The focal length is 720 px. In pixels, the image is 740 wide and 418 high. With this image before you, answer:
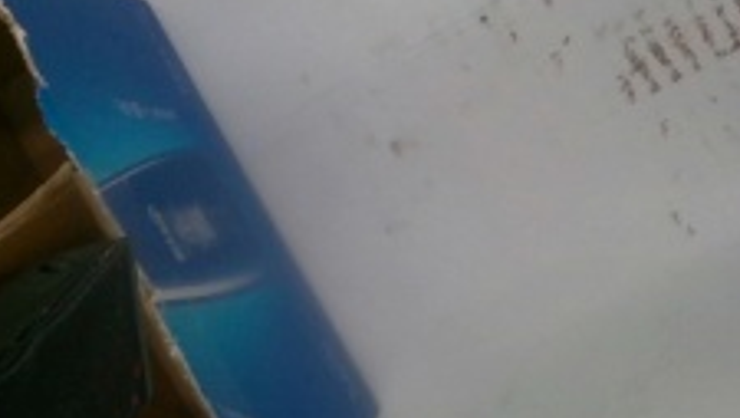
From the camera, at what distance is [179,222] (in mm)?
262

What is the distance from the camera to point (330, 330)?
1.211ft

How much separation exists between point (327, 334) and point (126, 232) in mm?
164

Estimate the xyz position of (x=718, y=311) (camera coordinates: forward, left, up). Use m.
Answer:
(0.354, -0.176, -0.052)

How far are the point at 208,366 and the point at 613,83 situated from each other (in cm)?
23.9

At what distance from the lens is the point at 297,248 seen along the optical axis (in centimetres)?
37.6

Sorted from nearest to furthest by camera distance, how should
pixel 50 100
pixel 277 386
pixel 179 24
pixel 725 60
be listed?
pixel 50 100
pixel 277 386
pixel 725 60
pixel 179 24

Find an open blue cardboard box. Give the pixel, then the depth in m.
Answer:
(185, 238), 0.259 m

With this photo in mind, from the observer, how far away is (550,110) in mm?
354

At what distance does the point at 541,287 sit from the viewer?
36.3 cm

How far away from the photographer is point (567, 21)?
34.9 cm

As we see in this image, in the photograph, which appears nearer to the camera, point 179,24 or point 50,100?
point 50,100

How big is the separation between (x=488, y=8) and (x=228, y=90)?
13.8cm

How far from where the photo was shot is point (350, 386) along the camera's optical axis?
351 mm

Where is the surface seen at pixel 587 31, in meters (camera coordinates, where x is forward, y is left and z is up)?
(0.349, -0.107, 0.087)

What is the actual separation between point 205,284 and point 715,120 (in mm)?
255

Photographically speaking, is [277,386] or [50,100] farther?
[277,386]

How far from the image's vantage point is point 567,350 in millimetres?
365
